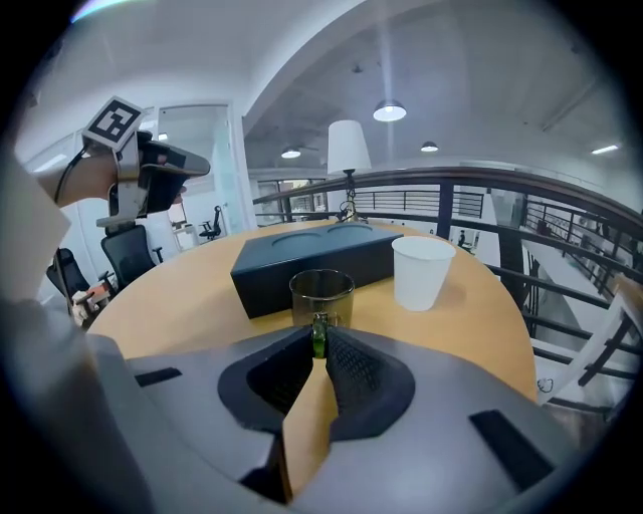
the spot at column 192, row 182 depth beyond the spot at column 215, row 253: 271 centimeters.
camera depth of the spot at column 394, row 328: 13 centimeters.
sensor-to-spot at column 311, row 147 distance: 420 centimeters.
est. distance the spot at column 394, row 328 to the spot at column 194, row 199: 504 centimeters.
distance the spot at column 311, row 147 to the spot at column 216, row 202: 333 centimeters.
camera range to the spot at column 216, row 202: 374 centimeters.
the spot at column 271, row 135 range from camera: 359 centimeters.
